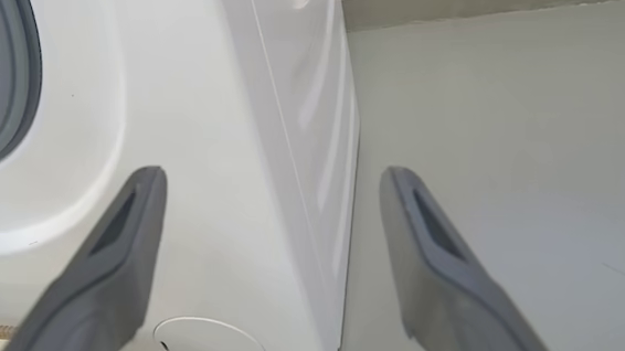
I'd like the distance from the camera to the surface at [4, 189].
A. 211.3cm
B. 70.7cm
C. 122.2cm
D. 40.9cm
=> D
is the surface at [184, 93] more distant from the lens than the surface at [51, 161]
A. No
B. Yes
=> A
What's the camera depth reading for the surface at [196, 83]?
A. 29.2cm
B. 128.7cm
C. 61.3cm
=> A
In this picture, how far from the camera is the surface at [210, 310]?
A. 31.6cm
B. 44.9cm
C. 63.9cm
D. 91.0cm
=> B
